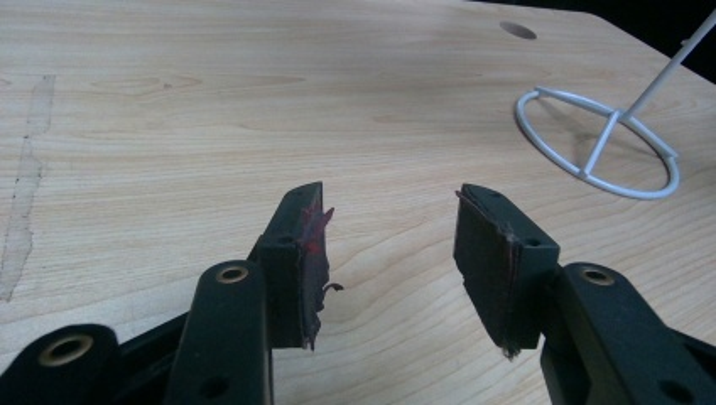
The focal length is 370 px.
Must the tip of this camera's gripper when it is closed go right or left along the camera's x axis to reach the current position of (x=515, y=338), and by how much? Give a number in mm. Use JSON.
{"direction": "right", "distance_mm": 26}

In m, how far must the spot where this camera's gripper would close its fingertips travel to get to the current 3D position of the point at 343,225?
0.076

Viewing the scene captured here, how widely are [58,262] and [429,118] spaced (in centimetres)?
23.2

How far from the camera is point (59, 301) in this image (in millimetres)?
134

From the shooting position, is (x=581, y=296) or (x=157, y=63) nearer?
(x=581, y=296)

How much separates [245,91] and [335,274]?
14.9cm

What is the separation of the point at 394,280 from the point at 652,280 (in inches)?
6.19

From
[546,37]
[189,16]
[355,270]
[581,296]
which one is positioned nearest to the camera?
[581,296]

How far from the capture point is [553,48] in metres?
0.446

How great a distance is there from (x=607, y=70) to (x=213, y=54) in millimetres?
440

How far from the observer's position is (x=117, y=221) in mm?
161

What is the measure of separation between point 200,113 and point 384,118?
121mm

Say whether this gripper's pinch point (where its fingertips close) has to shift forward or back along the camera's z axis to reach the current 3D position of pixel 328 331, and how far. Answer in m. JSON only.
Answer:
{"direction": "forward", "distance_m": 0.034}

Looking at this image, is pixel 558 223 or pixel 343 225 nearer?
pixel 343 225

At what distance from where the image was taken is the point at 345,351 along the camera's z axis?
144 mm

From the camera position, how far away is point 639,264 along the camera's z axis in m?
0.216

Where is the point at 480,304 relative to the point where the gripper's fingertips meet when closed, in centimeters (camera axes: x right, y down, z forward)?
(2.1, 1.8, -2.1)

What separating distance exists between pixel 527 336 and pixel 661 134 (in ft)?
1.243

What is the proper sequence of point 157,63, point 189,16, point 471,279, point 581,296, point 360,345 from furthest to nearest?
point 189,16
point 157,63
point 360,345
point 471,279
point 581,296

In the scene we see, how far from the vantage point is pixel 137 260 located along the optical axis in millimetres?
151

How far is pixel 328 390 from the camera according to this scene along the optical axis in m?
0.133

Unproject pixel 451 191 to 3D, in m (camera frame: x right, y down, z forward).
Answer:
(0.057, -0.007, 0.223)

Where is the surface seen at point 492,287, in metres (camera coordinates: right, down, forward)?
(0.031, 0.020, 0.085)

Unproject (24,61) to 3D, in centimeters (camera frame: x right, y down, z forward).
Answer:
(-20.0, -8.5, 21.9)

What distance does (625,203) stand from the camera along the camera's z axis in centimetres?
25.5

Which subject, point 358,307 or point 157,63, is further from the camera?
point 157,63

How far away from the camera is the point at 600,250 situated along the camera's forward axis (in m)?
0.217
